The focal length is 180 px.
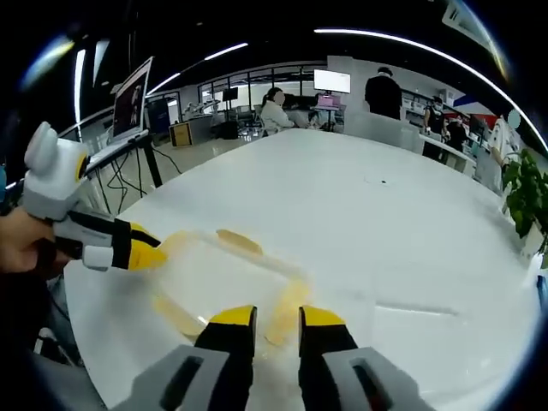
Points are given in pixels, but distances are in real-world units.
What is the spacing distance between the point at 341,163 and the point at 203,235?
397 millimetres

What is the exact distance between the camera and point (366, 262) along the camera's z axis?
0.619 ft

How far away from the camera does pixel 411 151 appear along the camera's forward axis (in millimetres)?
697

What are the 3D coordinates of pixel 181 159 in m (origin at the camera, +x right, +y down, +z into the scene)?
(-1.672, -1.050, 2.765)

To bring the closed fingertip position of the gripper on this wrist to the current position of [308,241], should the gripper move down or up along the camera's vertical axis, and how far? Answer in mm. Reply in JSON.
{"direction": "up", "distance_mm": 27}

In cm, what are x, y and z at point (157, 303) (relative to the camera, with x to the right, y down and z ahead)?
(-12.7, 9.2, 14.7)

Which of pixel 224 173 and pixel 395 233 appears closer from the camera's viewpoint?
pixel 395 233

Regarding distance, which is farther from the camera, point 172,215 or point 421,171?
point 421,171

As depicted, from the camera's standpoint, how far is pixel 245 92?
156.75 inches

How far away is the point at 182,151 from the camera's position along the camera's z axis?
10.585ft

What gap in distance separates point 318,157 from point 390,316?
1.503 feet

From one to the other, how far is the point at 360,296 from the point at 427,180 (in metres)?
0.503

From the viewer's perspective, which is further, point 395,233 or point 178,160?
point 178,160

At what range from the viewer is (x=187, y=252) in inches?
8.32

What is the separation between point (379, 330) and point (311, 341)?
104mm

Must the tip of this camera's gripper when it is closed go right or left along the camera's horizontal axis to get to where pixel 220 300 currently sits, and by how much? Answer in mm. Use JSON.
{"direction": "left", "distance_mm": 65}

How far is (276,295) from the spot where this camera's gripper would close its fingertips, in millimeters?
42

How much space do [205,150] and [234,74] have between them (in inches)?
111.70

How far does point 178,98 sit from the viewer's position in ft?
13.186

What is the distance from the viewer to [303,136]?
76.9 centimetres

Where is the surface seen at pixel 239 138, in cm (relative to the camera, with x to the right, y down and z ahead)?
(-80.0, -179.6, 367.9)

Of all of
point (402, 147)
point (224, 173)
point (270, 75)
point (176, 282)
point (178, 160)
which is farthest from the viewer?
point (270, 75)

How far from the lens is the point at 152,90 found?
132.82 inches

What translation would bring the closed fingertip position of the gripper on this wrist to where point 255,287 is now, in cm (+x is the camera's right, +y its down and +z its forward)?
(-3.1, 1.4, 4.4)

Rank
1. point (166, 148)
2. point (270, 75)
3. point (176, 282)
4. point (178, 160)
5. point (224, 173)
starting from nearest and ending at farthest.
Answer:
point (176, 282) → point (224, 173) → point (178, 160) → point (270, 75) → point (166, 148)

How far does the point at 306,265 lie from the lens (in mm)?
192

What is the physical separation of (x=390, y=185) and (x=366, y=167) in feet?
0.369
